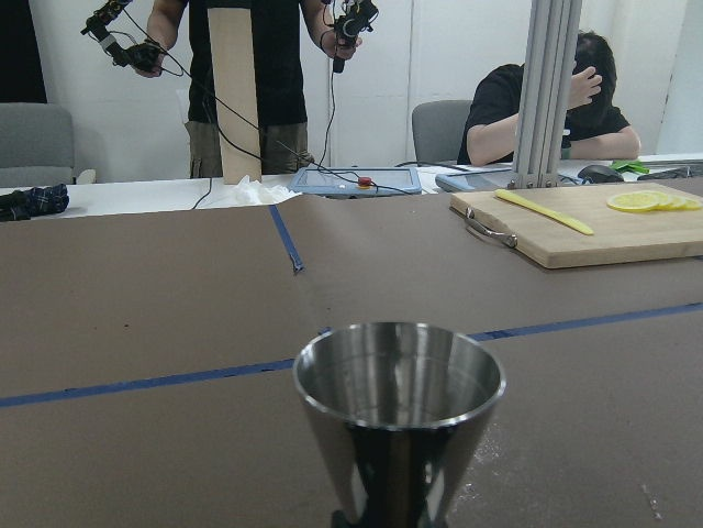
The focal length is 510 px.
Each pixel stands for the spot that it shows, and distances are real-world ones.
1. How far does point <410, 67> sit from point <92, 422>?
Around 259.5 cm, point to point.
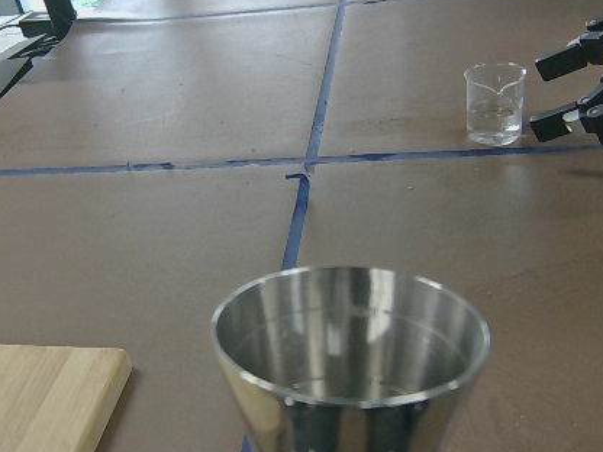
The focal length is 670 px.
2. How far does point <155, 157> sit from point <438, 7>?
Around 43.7 cm, point to point.
